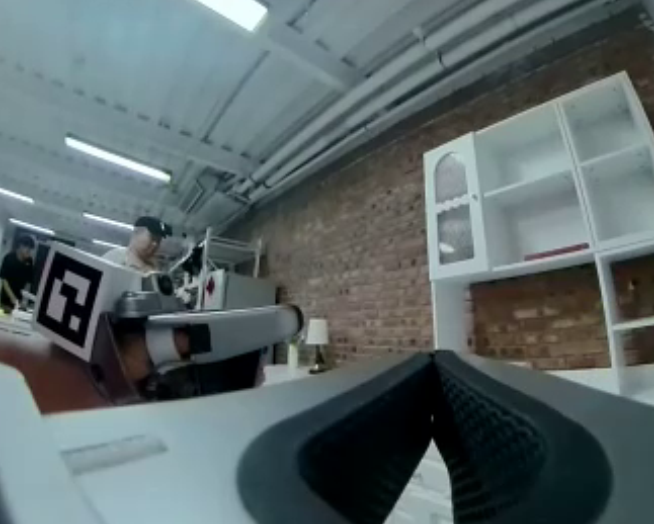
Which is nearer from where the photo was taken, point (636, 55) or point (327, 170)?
point (636, 55)

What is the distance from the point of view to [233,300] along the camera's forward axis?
3.000 m

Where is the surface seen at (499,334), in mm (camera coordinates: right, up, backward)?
(789, -381, -1303)

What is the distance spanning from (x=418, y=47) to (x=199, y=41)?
1.705 meters

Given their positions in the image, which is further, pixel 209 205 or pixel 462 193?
pixel 209 205

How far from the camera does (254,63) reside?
2234mm

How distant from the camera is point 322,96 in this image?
2483 mm

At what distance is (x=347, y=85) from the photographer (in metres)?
2.079

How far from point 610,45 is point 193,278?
4370mm

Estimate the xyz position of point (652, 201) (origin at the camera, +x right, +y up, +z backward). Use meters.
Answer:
(1.195, 0.183, -0.696)

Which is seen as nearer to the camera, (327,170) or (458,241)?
(458,241)

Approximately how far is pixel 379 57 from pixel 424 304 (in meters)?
1.816

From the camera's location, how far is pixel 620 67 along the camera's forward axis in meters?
0.812

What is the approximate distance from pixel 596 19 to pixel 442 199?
1.418m

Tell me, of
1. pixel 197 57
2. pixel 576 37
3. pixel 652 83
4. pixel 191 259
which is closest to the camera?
pixel 652 83

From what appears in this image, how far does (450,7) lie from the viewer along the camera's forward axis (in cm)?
141.1

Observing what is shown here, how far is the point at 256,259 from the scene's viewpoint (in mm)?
3775

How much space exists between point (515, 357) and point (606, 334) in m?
0.433

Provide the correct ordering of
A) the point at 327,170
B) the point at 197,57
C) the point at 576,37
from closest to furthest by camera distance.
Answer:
1. the point at 576,37
2. the point at 197,57
3. the point at 327,170

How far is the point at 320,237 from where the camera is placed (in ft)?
9.189

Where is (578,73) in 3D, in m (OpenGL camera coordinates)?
(1.234, 0.966, -1.007)

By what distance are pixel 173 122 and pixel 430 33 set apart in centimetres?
286.4

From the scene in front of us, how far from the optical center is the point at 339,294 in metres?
2.446
